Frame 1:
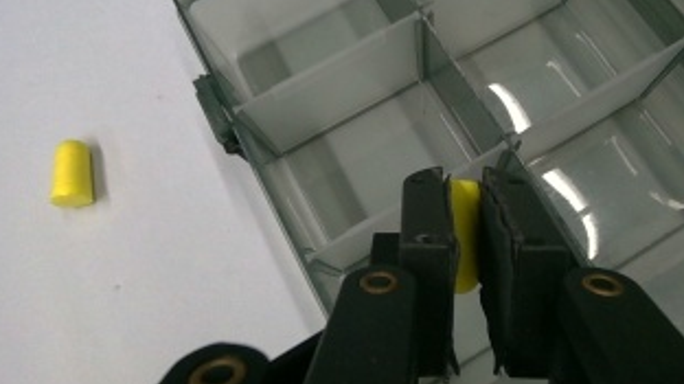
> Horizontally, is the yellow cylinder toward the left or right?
left
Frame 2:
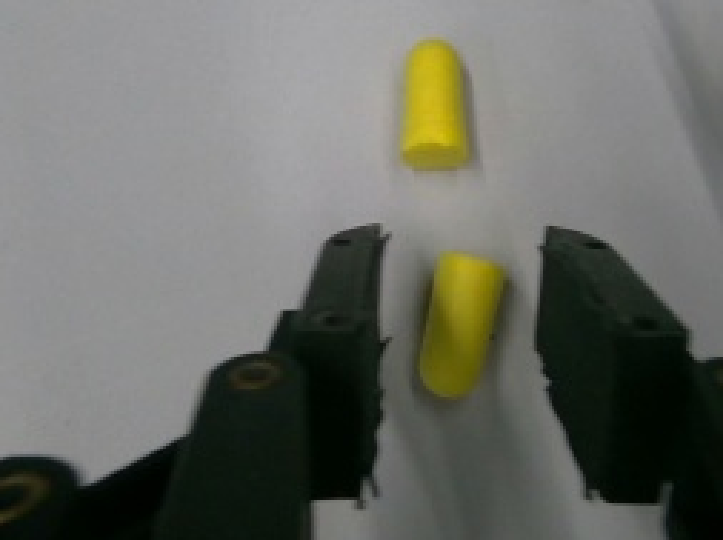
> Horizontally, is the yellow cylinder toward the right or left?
right
